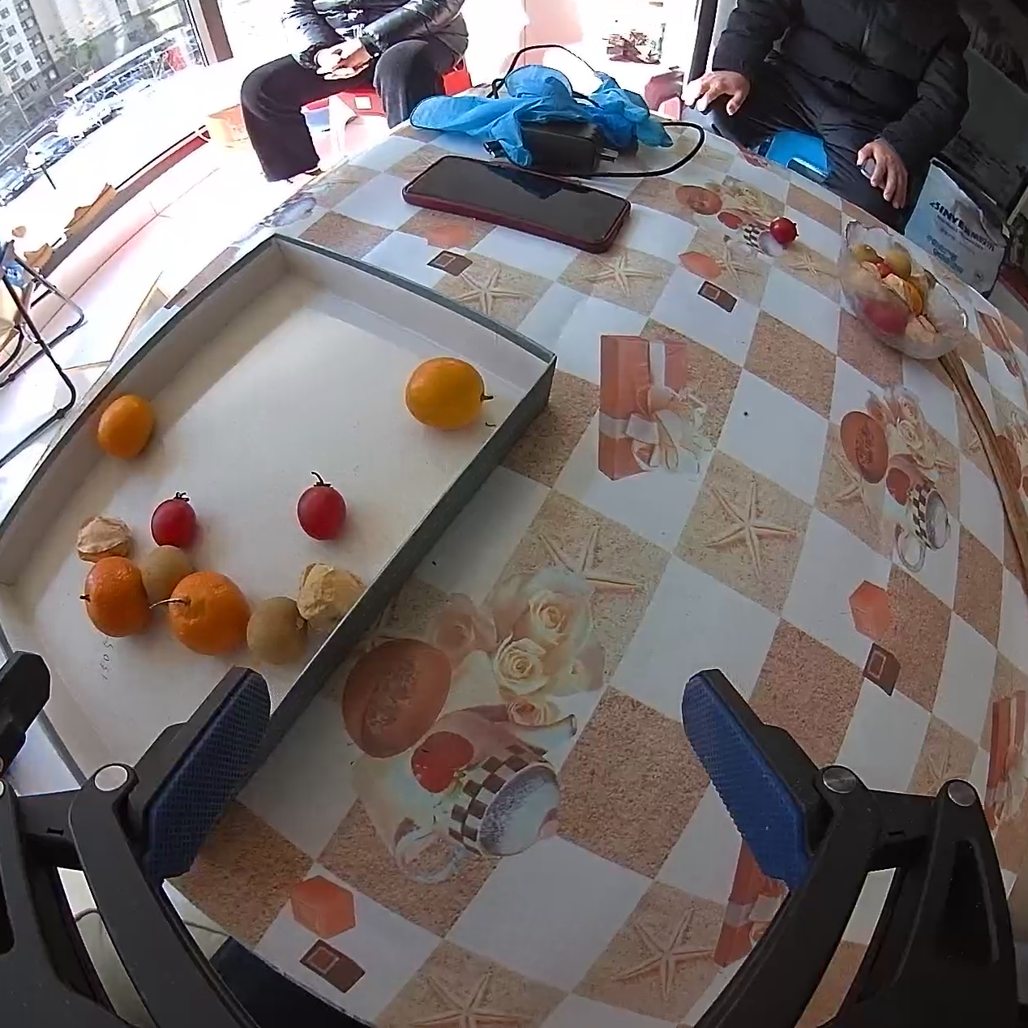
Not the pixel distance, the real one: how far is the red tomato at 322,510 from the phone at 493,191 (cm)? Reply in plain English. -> The red tomato at 322,510 and the phone at 493,191 sit about 27.2 cm from each other.
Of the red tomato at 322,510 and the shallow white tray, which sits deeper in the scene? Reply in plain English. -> Of the red tomato at 322,510 and the shallow white tray, the one farther from the camera is the shallow white tray.
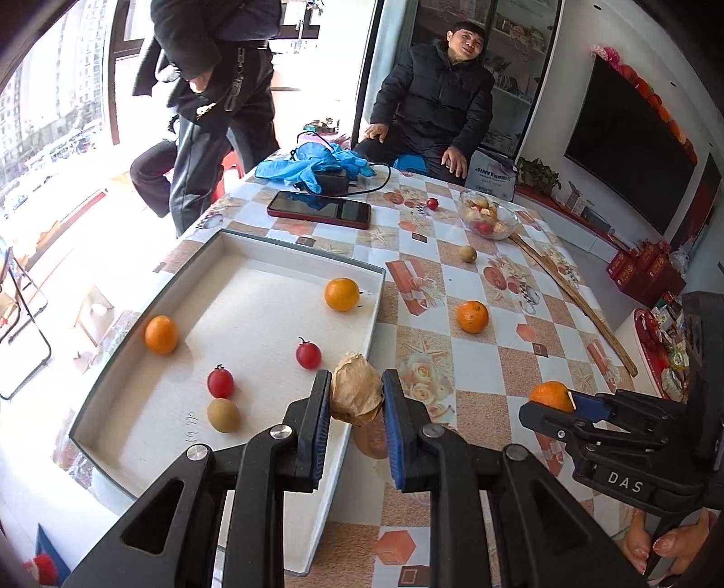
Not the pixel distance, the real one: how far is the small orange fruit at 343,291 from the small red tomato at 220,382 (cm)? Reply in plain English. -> The small orange fruit at 343,291 and the small red tomato at 220,382 sit about 14.4 cm from each other.
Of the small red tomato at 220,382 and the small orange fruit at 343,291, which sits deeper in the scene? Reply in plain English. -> Of the small red tomato at 220,382 and the small orange fruit at 343,291, the one farther from the camera is the small orange fruit.
